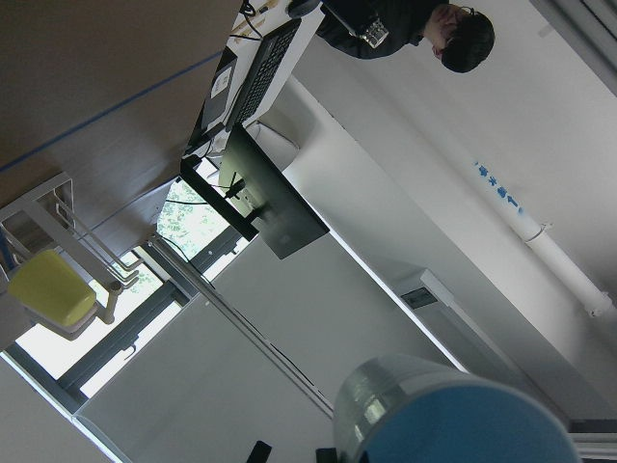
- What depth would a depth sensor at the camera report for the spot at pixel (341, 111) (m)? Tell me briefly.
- 2.36 m or so.
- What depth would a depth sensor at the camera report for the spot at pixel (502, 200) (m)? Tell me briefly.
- 2.44 m or so.
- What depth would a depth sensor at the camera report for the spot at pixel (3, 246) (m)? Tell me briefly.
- 0.65 m or so.
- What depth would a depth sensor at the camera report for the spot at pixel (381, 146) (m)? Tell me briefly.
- 2.39 m or so.
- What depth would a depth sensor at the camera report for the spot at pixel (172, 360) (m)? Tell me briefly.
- 2.33 m or so.
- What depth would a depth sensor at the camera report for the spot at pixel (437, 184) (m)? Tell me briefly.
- 2.45 m or so.
